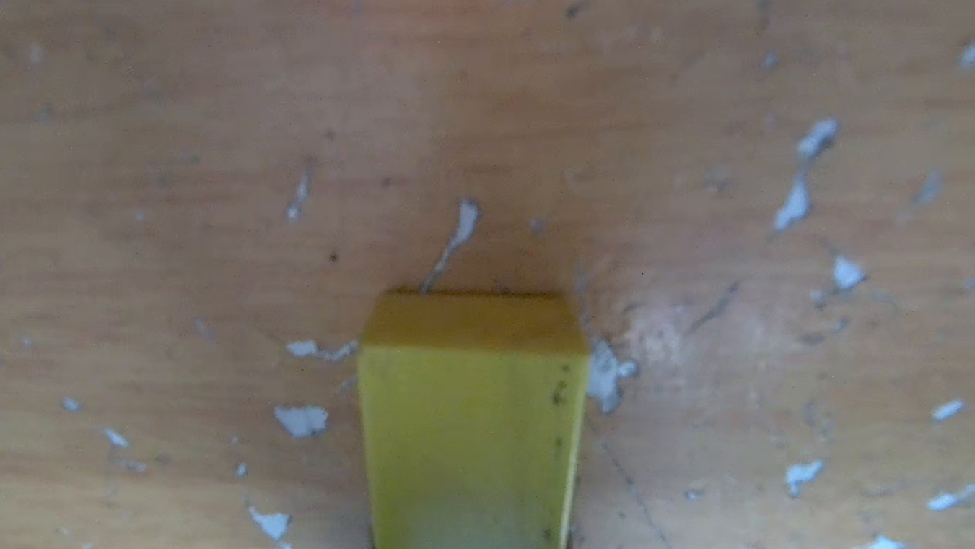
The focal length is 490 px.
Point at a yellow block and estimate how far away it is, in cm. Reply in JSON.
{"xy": [456, 474], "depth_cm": 6.8}
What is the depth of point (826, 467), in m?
0.083
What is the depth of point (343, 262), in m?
0.069
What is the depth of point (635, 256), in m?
0.067
